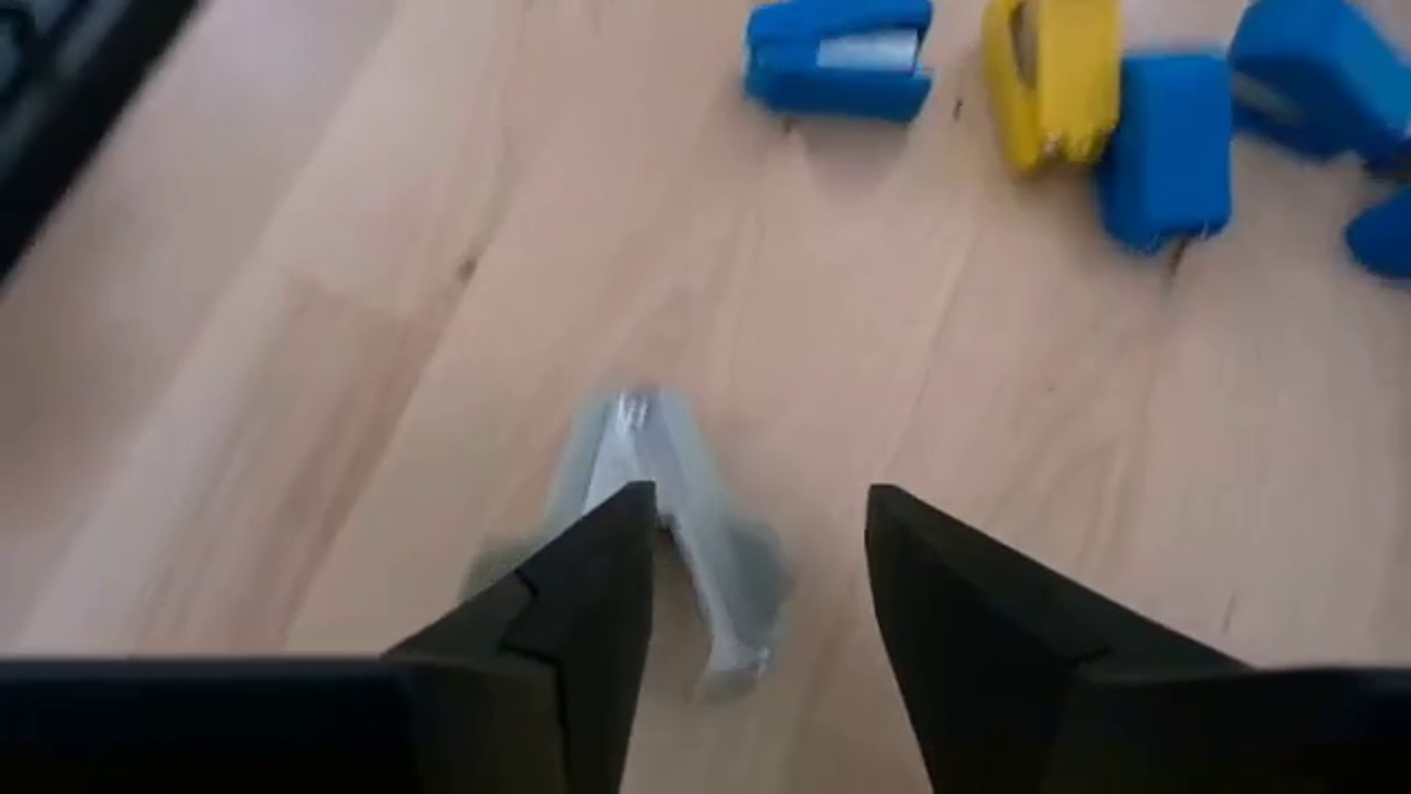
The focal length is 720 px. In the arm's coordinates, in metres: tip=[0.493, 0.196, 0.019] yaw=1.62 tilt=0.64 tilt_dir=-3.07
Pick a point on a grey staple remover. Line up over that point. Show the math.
Grey staple remover: pixel (702, 517)
Spot straight below the gripper: (764, 535)
Gap right in the image ~ -0.012 m
Gap up in the image ~ 0.003 m
Image right, in the arm's axes = (cos(yaw), sin(yaw)) = (cos(1.62), sin(1.62)) = (-0.049, 0.999)
Image up, in the arm's axes = (-sin(yaw), cos(yaw)) = (-0.999, -0.049)
Move = gap right * image right + gap up * image up = -0.012 * (-0.049, 0.999) + 0.003 * (-0.999, -0.049) = (-0.002, -0.012) m
New position = tip + move = (0.493, 0.196) + (-0.002, -0.012) = (0.491, 0.184) m
Distance to move = sqrt((-0.002)**2 + (-0.012)**2) = 0.012 m
Lined up before the move (within 0.02 m)? 0.012 < 0.02, so yes
